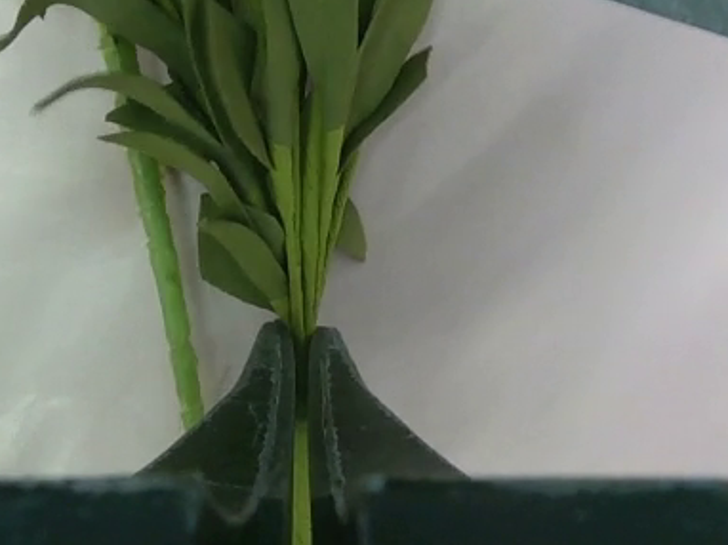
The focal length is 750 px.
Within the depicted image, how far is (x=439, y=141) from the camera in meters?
0.154

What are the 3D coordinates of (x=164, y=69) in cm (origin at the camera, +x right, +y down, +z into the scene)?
(-3.8, -3.8, 13.7)

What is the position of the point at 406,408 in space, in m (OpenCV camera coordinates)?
(0.009, 0.030, 0.164)

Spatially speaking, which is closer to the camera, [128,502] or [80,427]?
[128,502]

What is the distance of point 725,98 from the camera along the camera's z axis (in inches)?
6.58

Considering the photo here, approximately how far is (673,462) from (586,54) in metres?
0.099

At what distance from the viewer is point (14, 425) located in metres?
0.144

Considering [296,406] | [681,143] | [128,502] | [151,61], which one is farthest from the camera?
[681,143]

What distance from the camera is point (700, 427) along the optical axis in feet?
0.603

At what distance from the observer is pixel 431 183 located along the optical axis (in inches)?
6.10

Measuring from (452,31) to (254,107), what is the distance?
0.046 metres

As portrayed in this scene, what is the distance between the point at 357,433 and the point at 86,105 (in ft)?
0.273

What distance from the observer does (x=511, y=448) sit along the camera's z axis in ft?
0.567

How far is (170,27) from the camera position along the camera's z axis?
0.125 meters

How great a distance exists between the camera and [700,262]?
174mm

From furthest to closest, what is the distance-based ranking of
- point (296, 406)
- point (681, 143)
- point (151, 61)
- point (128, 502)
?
1. point (681, 143)
2. point (151, 61)
3. point (296, 406)
4. point (128, 502)

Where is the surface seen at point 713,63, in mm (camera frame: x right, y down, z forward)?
(76, -46, 165)

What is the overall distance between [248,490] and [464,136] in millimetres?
99

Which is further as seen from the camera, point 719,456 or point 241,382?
point 719,456

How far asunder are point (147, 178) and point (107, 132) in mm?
12

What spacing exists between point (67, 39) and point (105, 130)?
0.70 inches

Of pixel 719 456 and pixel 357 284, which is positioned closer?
pixel 357 284

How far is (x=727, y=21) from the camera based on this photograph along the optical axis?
164 millimetres
